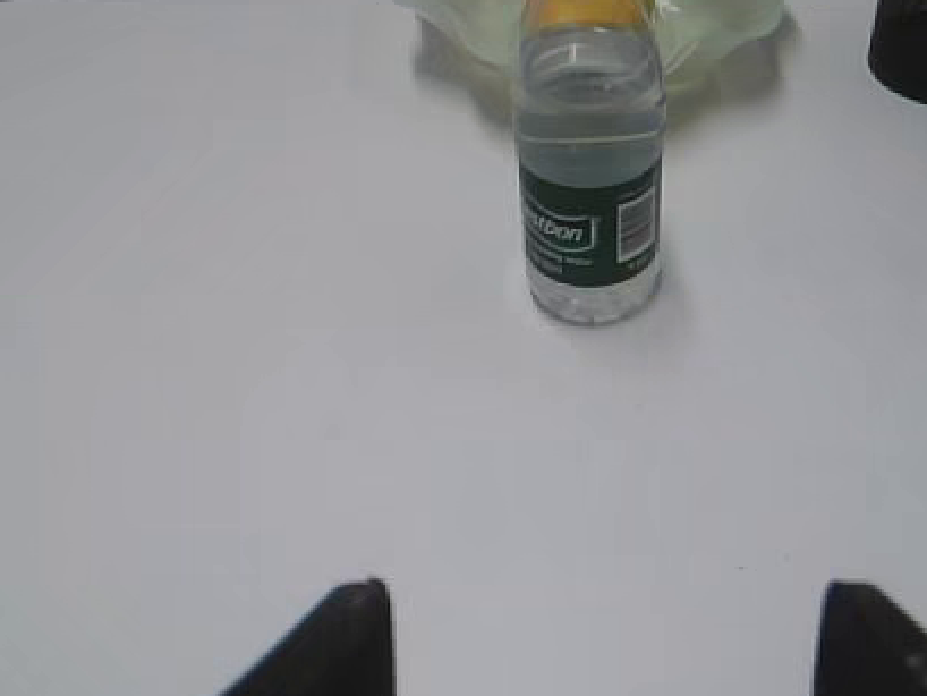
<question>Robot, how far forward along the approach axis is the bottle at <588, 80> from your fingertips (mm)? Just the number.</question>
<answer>304</answer>
